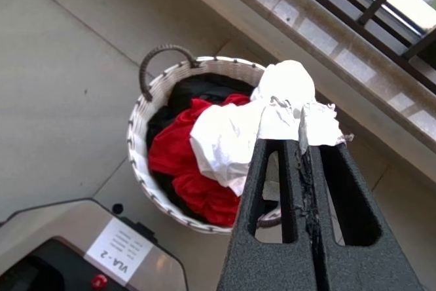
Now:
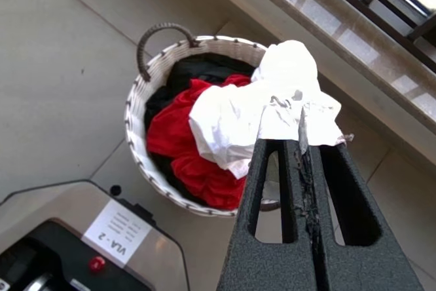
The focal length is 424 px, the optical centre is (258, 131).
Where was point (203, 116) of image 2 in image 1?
[204, 135]
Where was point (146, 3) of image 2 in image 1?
[149, 25]
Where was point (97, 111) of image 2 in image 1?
[100, 131]
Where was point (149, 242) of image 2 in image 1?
[151, 259]
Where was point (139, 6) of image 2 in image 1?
[141, 28]
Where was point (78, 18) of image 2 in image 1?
[82, 40]
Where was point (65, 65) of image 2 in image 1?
[69, 86]
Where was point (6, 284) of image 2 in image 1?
out of view
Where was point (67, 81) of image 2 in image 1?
[70, 102]
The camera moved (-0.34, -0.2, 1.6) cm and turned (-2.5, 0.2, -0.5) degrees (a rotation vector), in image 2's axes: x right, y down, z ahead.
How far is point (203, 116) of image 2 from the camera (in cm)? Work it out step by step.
Same point in image 1: (204, 135)
Lens distortion: small
With the camera's turn undone = (204, 135) rotated by (2.5, -0.2, 0.5) degrees = (203, 116)
Shift in x = 203 − 203 = 0 px, too small to triangulate
Depth ≈ 62.0 cm
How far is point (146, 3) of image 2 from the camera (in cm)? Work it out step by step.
Same point in image 1: (149, 25)
Lens distortion: small
With the camera's turn undone = (149, 25) rotated by (2.5, -0.2, 0.5) degrees = (147, 4)
Shift in x = 147 − 146 = 1 px, too small to triangulate
Depth ≈ 97.4 cm
